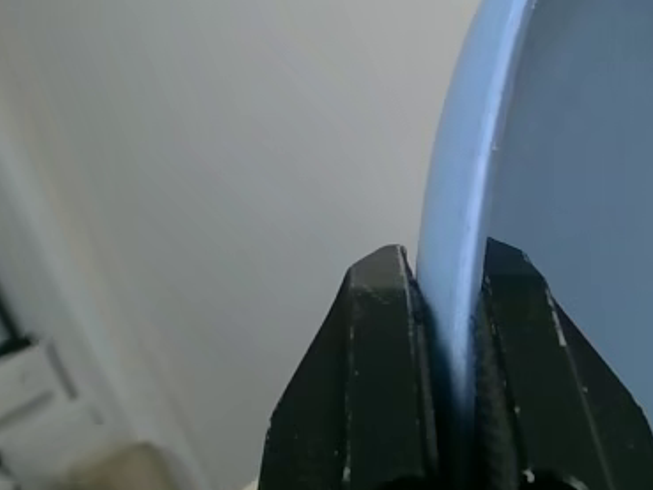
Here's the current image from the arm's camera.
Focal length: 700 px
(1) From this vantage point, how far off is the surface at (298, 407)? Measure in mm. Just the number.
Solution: 65
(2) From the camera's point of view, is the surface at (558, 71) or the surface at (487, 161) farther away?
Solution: surface at (558, 71)
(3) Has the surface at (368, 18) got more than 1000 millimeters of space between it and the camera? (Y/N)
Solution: N
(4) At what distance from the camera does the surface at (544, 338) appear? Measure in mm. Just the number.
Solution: 68
